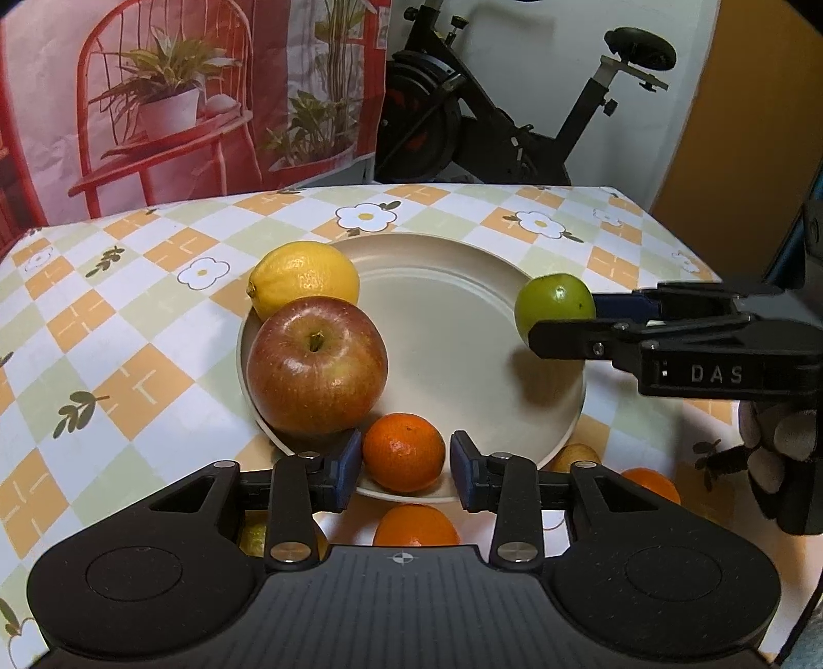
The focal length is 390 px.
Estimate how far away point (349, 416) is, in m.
0.156
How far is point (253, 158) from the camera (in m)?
0.822
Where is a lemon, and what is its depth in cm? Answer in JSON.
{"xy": [304, 276], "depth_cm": 18.9}
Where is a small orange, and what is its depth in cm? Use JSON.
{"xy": [404, 452], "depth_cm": 15.4}
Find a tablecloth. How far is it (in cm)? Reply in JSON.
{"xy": [128, 329], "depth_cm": 22.4}
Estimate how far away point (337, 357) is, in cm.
15.2
